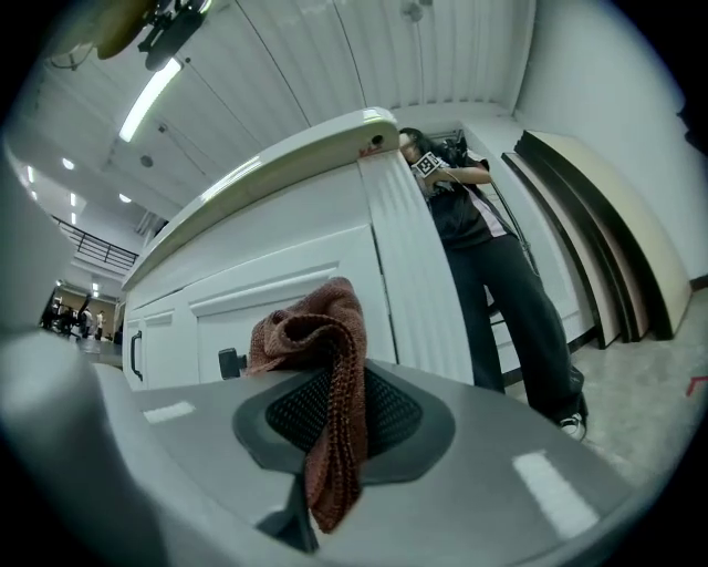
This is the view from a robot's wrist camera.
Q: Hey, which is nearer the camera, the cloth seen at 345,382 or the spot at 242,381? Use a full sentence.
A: Depth-wise, of the cloth seen at 345,382 and the spot at 242,381, the nearer is the spot at 242,381.
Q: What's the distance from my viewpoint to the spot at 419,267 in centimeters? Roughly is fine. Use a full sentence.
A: The spot at 419,267 lies at roughly 12 cm from the camera.
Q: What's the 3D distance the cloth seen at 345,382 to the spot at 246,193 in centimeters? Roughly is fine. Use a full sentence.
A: The cloth seen at 345,382 and the spot at 246,193 are 24 cm apart.
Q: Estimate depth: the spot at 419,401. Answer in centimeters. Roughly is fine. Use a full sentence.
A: The depth of the spot at 419,401 is 6 cm.
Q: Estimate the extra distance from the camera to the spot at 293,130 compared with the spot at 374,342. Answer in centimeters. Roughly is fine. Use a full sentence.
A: Depth-wise, the spot at 293,130 exceeds the spot at 374,342 by 149 cm.
